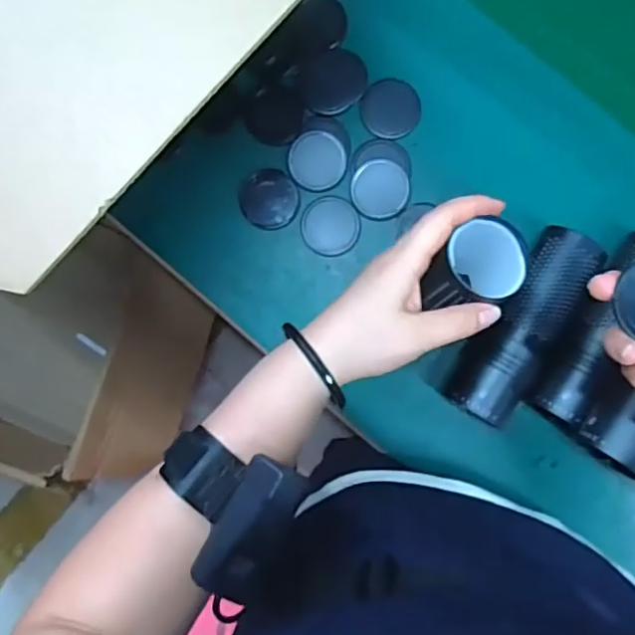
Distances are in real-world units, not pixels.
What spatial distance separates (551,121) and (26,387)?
103.3cm

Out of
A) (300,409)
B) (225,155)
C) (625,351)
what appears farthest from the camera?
(225,155)

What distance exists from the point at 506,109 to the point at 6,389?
3.314ft

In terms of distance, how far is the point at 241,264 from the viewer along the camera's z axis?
533mm

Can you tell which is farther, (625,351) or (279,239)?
(279,239)

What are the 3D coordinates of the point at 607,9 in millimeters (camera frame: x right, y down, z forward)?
(271, -288, 572)

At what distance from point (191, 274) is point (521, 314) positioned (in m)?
0.274

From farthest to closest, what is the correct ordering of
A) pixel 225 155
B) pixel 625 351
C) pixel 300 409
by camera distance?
pixel 225 155 > pixel 300 409 > pixel 625 351

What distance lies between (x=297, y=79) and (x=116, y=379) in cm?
55.9

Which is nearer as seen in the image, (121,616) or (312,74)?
(121,616)

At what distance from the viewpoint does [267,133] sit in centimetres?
53.6

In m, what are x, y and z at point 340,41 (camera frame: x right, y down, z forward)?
(0.021, -0.246, 0.544)

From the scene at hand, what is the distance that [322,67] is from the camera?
0.538 m

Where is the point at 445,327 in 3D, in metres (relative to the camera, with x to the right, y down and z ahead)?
(0.075, 0.006, 0.357)

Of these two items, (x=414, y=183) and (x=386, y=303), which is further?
(x=414, y=183)

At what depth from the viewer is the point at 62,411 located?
3.941 feet

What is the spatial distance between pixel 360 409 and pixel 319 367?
0.592 ft

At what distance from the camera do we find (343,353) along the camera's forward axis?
0.347m

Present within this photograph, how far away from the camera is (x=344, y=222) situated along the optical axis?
0.535 m

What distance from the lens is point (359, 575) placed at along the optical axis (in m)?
0.354

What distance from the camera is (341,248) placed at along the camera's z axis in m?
0.535

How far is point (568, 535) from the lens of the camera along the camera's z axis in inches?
17.23

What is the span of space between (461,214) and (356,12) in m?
0.279
